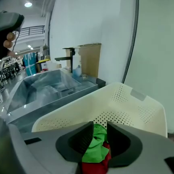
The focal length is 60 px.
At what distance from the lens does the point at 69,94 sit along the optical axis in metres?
0.22

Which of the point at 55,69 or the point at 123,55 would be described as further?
the point at 55,69

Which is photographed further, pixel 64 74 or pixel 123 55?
pixel 64 74

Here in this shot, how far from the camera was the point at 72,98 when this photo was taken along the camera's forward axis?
8.80 inches

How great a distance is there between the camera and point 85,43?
1.450 feet

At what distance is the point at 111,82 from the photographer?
0.35 m

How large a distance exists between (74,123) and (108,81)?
0.906 feet

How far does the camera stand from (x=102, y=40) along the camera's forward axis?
0.937ft

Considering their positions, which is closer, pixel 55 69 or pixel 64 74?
pixel 64 74

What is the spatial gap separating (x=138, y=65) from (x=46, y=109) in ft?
1.81

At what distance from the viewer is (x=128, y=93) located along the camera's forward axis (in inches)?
9.59

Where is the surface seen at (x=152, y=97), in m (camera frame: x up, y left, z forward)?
(-0.073, -0.467, 0.281)

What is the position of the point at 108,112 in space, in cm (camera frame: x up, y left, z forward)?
(-13.2, -10.9, 28.6)

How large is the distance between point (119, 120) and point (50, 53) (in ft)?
7.92

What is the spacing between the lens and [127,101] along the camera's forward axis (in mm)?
255

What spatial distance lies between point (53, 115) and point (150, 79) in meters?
0.54

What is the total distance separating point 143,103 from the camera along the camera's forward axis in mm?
193
